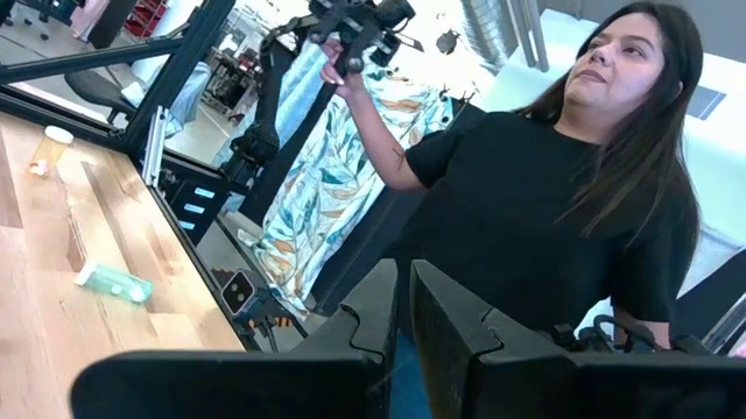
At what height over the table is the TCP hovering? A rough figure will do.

25 cm

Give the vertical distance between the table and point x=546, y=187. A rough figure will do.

38 cm

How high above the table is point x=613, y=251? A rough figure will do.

35 cm

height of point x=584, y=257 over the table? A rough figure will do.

32 cm

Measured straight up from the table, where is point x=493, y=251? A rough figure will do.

25 cm

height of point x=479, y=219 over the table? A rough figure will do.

27 cm

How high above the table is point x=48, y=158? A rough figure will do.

2 cm

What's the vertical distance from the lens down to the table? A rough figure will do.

27 cm

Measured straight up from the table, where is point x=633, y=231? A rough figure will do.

39 cm

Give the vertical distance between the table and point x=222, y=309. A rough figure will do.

0 cm

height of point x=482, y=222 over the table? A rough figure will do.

27 cm

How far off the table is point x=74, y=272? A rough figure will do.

0 cm

